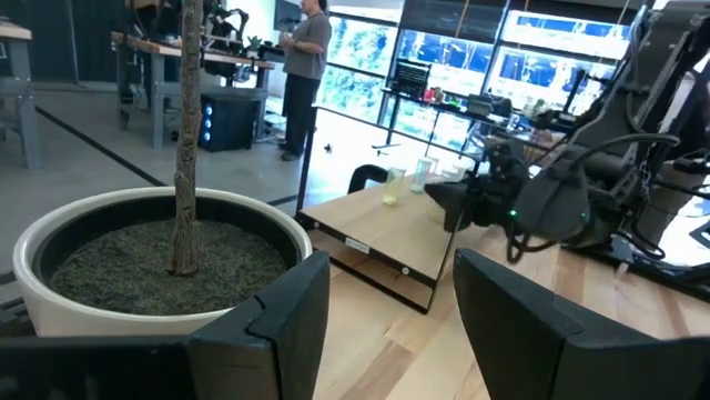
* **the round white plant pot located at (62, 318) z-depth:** 5 in
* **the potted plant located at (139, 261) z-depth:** 7 in
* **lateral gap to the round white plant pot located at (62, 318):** left 5 in
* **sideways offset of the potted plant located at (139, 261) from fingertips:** left 5 in
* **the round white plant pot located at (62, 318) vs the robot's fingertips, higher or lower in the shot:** lower
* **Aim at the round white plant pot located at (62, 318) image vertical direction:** down
